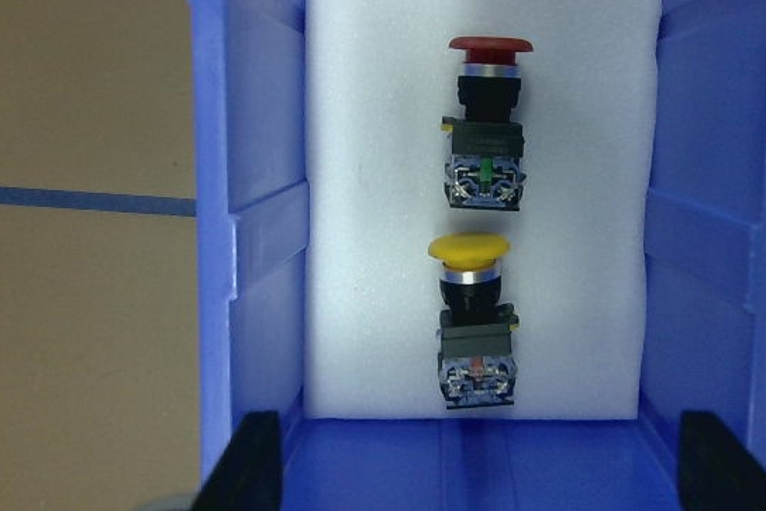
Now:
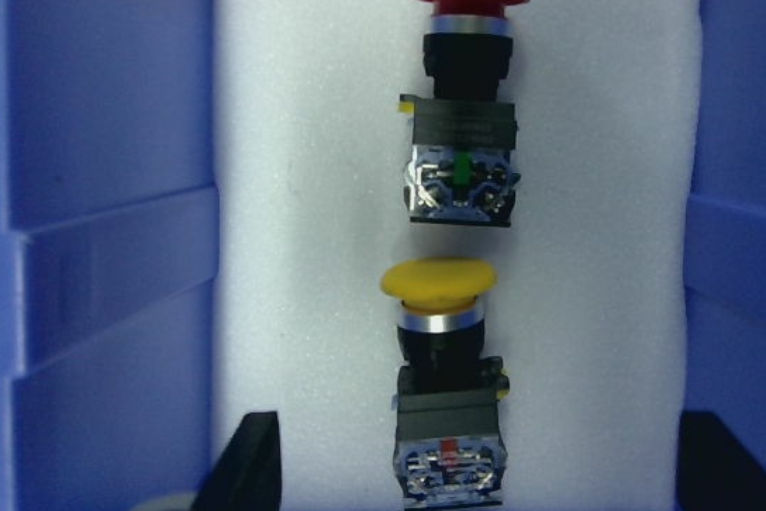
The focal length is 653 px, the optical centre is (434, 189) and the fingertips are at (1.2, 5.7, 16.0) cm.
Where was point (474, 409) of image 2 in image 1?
[494, 337]
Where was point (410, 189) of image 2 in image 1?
[449, 184]
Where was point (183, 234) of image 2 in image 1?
[293, 216]
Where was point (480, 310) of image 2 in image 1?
[498, 269]
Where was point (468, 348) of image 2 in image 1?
[490, 296]
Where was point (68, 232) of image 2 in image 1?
[248, 215]
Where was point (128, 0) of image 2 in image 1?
[266, 59]
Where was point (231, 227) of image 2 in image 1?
[319, 210]
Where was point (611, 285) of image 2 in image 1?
[592, 252]
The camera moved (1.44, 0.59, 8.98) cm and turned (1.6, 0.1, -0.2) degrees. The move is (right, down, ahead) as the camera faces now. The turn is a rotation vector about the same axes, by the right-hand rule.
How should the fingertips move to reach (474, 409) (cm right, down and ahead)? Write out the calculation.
Same point in image 1: (494, 337)
Lens distortion: small
Corrected for the turn = (494, 337) rotated by (-1.6, -0.1, 0.2) degrees = (493, 356)
Disparity in y = 356 - 409 = -53 px
Pixels from centre = 356 - 189 = 167 px
Depth = (focal length * move down - pixels from centre * move ahead) / disparity = (653 * 0.59 - 167 * 8.98) / (-53) = (385.27 - 1499.66) / (-53) = -1114.39 / (-53) = 21.0 cm
Right of the camera = (x - centre x) * depth / focal length = (474 - 434) * 21.0 / 653 = 1.3 cm
Down from the camera = (y - centre y) * depth / focal length = (409 - 189) * 21.0 / 653 = 7.1 cm
Offset = (right, down, depth) - fingertips = (1.3, 7.1, 21.0) - (1.2, 5.7, 16.0) = (0.1, 1.4, 5.0) cm
Between the fingers? no
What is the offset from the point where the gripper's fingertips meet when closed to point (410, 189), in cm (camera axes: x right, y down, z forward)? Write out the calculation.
Same point in image 1: (449, 184)
Lens distortion: small
Corrected for the turn = (449, 184) rotated by (-1.6, -0.1, 0.2) degrees = (448, 202)
Disparity in x = 448 - 410 = 38 px
Pixels from centre = 448 - 434 = 14 px
Depth = (focal length * move right - pixels from centre * move ahead) / disparity = (653 * 1.44 - 14 * 8.98) / 38 = (940.32 - 125.72) / 38 = 814.6 / 38 = 21.4 cm
Right of the camera = (x - centre x) * depth / focal length = (410 - 434) * 21.4 / 653 = -0.8 cm
Down from the camera = (y - centre y) * depth / focal length = (189 - 189) * 21.4 / 653 = 0.0 cm
Offset = (right, down, depth) - fingertips = (-0.8, 0.0, 21.4) - (1.2, 5.7, 16.0) = (-2.0, -5.7, 5.4) cm
Between the fingers? no
